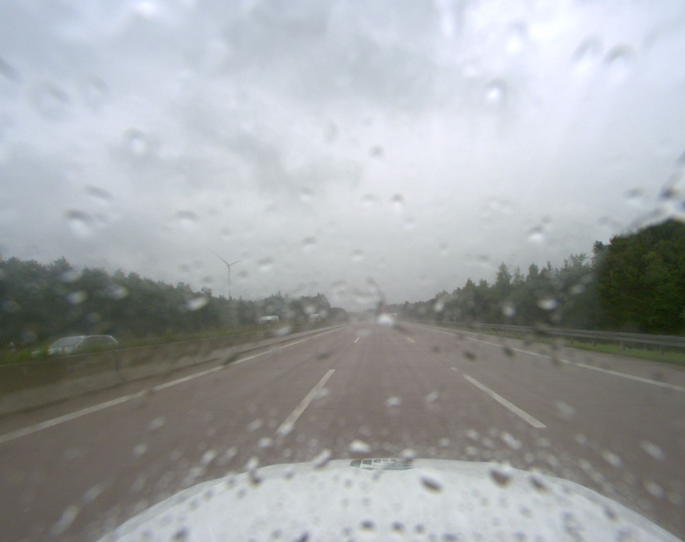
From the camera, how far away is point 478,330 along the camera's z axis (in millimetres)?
34102

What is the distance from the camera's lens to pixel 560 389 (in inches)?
284

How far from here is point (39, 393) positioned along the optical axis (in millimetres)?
7165

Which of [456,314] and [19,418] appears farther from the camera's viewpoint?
[456,314]

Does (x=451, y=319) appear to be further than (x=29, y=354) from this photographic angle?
Yes

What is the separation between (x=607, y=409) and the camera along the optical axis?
554 centimetres

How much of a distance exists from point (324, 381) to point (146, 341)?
544cm

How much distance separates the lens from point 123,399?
754cm

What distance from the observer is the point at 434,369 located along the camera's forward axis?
10.4 meters

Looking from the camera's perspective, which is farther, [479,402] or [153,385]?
[153,385]

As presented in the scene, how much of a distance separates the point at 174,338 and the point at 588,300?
47.2m

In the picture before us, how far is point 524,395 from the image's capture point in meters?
6.80

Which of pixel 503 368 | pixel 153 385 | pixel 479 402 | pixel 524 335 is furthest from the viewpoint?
pixel 524 335

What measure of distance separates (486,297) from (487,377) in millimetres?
67730

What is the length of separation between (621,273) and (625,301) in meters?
3.04

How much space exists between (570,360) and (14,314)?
73038 millimetres

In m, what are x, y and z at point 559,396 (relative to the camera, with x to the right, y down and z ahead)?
(3.99, 2.26, 6.52)

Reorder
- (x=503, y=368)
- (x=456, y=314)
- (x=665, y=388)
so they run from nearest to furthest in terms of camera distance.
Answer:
(x=665, y=388)
(x=503, y=368)
(x=456, y=314)

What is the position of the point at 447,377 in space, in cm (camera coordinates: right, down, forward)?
(256, 254, 890)

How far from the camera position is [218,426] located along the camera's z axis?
216 inches

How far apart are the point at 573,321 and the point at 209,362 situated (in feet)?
148

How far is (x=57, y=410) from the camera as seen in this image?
683cm

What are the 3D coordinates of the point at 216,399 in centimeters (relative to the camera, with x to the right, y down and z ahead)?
(-236, 240, 730)
